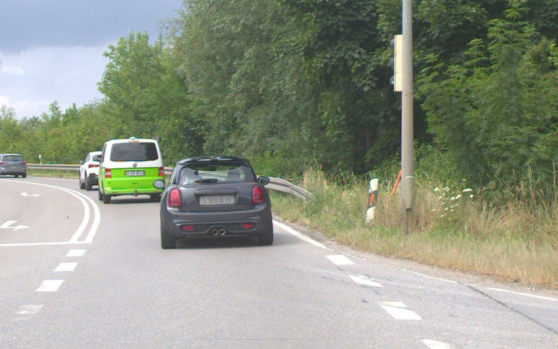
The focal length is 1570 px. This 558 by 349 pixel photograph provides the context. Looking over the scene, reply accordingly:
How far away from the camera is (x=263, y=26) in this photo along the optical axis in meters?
46.9

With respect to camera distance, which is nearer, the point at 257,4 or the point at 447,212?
the point at 447,212

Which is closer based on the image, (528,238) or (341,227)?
(528,238)

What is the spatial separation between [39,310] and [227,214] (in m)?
8.37

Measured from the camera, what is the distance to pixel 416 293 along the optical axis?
1664cm

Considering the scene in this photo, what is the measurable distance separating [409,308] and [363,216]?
30.5 ft

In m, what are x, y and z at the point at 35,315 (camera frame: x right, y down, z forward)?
(-2.28, 1.31, 14.58)

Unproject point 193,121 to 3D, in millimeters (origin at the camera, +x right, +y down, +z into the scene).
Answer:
(-4057, -2496, 74294)

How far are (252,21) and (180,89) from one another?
29.3m

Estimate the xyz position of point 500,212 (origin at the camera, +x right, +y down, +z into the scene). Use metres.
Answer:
(3.30, 0.57, 23.44)

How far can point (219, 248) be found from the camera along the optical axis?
24.0 m

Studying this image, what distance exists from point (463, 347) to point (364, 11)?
2486 cm

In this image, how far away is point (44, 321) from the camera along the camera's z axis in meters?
14.2

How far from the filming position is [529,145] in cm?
2385

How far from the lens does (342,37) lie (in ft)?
122

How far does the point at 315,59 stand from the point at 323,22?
6080mm

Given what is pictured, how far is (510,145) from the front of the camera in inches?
943

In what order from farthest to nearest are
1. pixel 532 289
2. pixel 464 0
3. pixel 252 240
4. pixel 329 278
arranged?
pixel 464 0
pixel 252 240
pixel 329 278
pixel 532 289

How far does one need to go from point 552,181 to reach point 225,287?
7738 mm

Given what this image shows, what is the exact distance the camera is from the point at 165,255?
22.9 m

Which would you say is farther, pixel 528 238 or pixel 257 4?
pixel 257 4

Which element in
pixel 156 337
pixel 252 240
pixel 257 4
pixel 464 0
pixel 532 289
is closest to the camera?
pixel 156 337

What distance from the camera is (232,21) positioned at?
152ft
